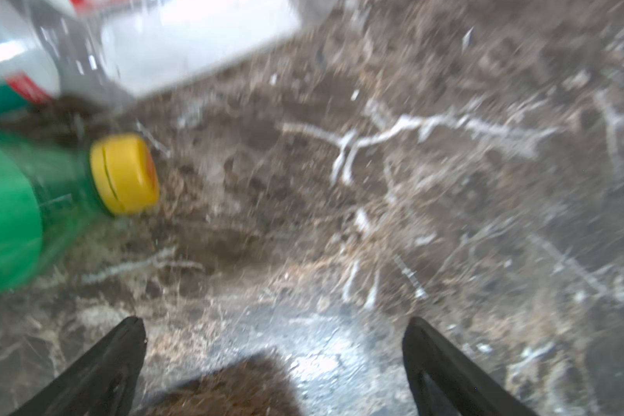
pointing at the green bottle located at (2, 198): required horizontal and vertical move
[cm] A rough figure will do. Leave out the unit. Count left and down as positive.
[9, -4]
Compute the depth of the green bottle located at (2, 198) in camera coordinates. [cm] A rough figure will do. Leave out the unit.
9
